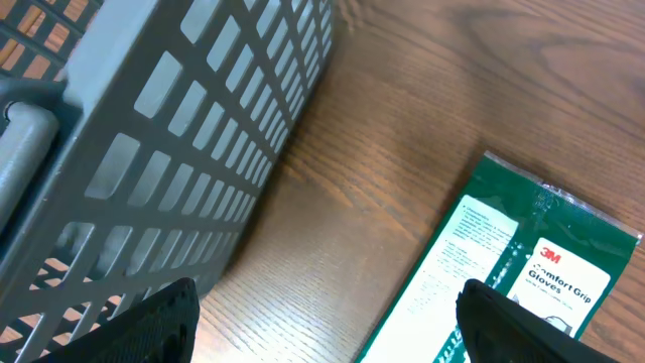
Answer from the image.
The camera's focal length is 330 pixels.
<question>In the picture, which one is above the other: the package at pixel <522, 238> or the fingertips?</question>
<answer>the package at pixel <522, 238></answer>
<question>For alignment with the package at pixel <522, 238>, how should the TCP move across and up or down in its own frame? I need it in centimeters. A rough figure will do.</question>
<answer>17 centimeters right; 9 centimeters down</answer>
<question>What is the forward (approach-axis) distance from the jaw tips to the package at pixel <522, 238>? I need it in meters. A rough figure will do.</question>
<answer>0.16 meters</answer>
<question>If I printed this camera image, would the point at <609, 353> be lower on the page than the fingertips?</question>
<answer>yes</answer>
